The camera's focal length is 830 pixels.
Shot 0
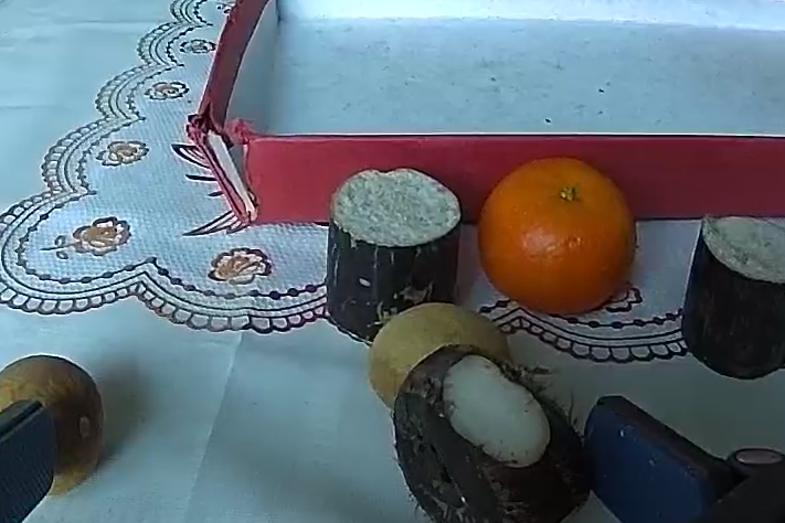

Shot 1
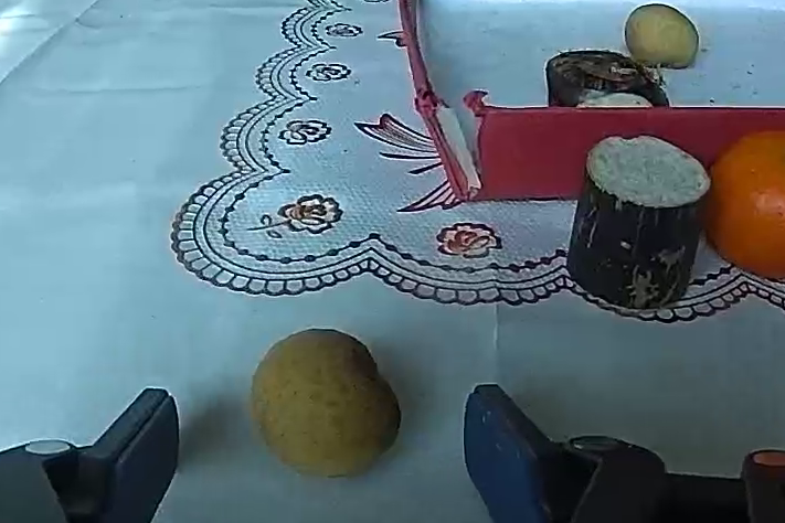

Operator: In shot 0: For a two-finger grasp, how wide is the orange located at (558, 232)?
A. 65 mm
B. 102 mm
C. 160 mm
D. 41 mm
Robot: D. 41 mm
